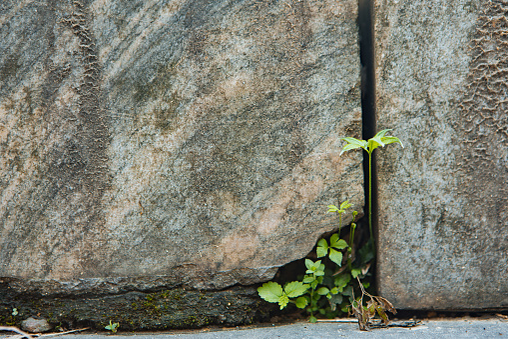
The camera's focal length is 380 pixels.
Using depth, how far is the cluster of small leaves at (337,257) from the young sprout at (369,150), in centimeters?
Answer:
11.4 cm
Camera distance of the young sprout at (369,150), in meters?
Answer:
0.390 m
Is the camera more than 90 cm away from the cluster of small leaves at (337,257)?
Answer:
no
